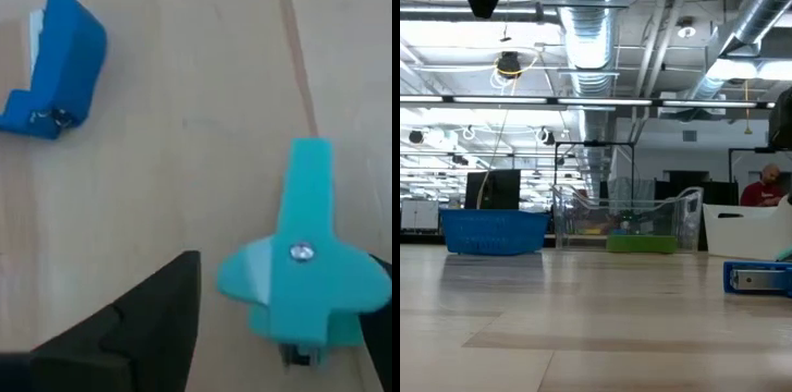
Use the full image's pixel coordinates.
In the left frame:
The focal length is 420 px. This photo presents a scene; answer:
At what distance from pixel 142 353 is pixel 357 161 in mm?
76

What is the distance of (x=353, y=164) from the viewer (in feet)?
0.36

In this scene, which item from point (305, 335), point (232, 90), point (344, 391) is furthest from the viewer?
point (232, 90)

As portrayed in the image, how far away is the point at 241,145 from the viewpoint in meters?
0.12

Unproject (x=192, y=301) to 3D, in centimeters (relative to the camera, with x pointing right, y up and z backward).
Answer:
(-0.1, -2.3, -9.3)

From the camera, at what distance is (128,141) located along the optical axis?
0.437 feet

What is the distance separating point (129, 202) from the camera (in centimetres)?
13.0

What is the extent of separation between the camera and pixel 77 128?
0.458ft

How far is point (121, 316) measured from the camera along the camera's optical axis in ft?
0.23

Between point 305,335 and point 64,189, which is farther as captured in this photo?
point 64,189

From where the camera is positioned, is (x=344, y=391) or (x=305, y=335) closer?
(x=305, y=335)

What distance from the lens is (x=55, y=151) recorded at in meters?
0.14

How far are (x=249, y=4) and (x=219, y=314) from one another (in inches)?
3.63

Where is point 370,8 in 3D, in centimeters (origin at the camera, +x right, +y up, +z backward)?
(4.9, 5.3, -11.4)

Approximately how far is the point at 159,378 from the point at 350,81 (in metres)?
0.09

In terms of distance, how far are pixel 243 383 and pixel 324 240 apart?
0.204 ft

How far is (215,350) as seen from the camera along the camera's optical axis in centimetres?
11.5
